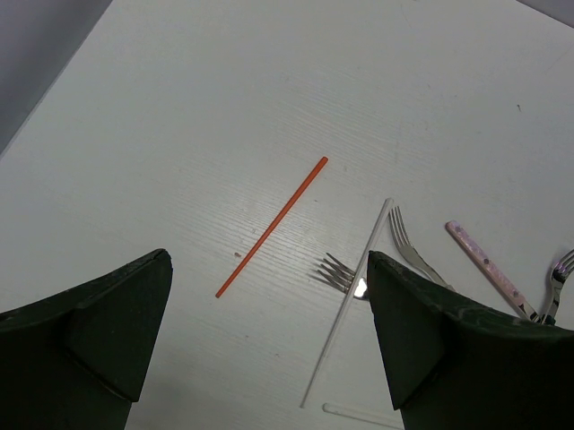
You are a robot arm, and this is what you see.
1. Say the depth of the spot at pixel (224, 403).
around 32.3 centimetres
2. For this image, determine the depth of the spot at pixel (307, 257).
around 36.6 centimetres
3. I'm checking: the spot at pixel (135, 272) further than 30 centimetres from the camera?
no
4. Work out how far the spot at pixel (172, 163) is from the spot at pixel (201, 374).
around 21.1 centimetres
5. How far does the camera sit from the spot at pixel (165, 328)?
around 33.1 centimetres
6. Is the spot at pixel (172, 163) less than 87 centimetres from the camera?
yes
